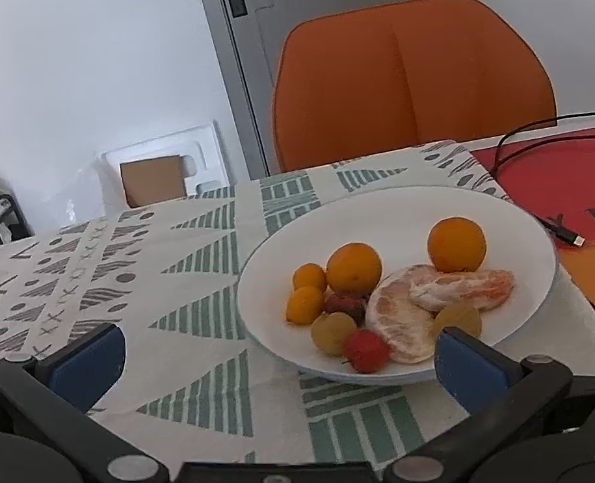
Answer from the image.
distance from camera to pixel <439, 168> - 480 millimetres
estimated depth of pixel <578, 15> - 861 millimetres
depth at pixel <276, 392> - 276 millimetres
